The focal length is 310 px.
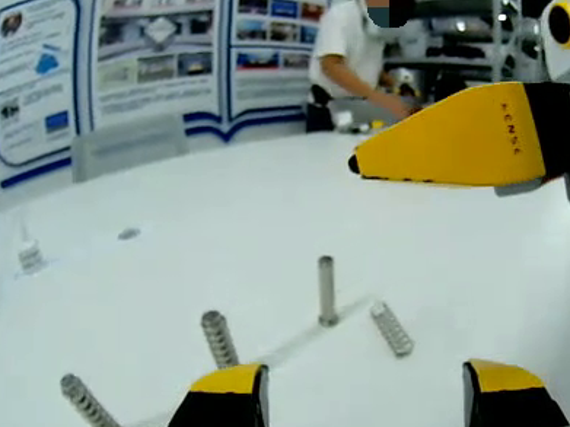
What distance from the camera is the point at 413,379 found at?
0.17 meters

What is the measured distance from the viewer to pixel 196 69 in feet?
6.49

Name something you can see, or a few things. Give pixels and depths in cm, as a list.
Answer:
- loose spring (394, 327): 20.8 cm

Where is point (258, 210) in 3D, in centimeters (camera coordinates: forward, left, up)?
(48.0, 4.1, 0.5)

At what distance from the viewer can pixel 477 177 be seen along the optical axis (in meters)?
0.09

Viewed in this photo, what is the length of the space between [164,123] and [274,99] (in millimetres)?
1560

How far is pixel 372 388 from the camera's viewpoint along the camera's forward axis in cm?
16.9

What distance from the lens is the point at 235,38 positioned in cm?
204.0

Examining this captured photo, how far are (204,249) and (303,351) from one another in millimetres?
205

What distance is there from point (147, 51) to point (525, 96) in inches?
87.35

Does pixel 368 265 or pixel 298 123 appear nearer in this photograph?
pixel 368 265

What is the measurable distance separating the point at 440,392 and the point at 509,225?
0.32m

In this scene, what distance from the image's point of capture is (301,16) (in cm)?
224.4

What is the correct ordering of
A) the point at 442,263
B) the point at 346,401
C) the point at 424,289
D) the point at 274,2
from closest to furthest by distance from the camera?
the point at 346,401 → the point at 424,289 → the point at 442,263 → the point at 274,2

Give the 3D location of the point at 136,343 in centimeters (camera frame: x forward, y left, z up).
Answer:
(22.5, 13.2, -10.5)

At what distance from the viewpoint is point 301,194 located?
536 millimetres

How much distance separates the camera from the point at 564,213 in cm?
37.6

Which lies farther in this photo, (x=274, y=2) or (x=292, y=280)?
(x=274, y=2)
